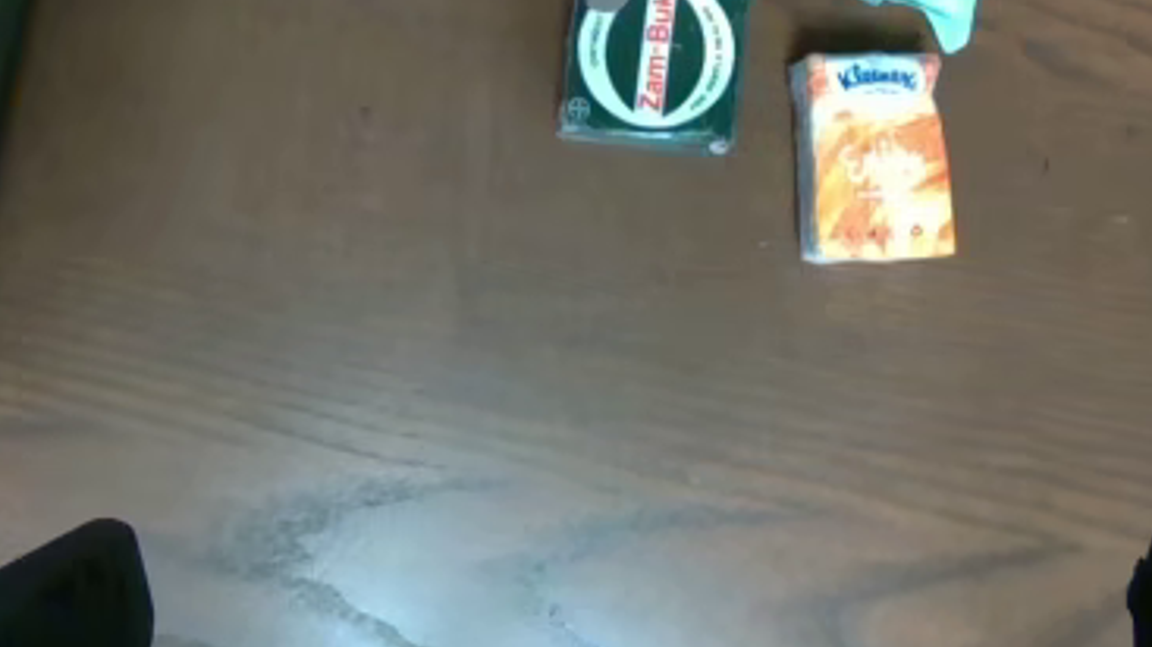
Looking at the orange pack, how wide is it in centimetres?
approximately 5.1 centimeters
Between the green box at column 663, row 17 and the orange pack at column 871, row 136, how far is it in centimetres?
approximately 8.4 centimeters
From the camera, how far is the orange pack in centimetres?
approximately 35.7 centimeters
